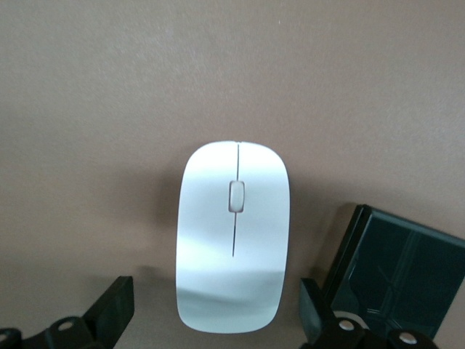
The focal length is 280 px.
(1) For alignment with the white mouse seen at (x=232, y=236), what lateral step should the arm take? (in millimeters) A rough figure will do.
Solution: 9 millimeters right
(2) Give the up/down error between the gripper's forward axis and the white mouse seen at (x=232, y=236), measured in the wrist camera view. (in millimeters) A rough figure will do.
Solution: 35 millimeters up
